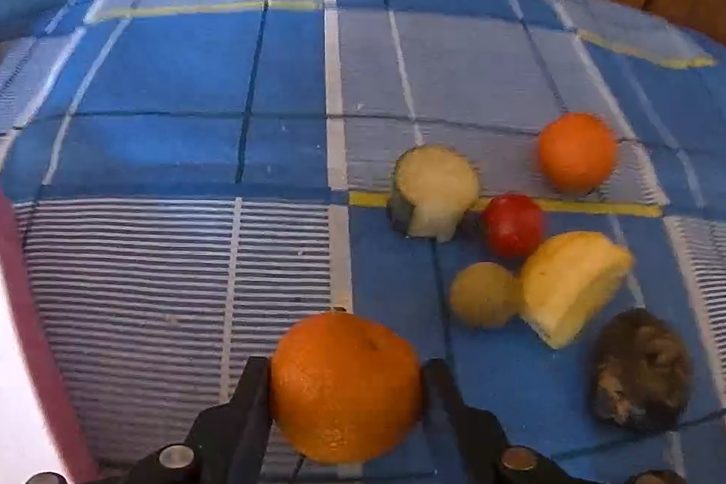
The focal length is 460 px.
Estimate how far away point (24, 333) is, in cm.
11.5
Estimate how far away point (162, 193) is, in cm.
17.5
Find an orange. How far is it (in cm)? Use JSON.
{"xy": [346, 390], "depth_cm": 10.0}
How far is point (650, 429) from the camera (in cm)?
12.8
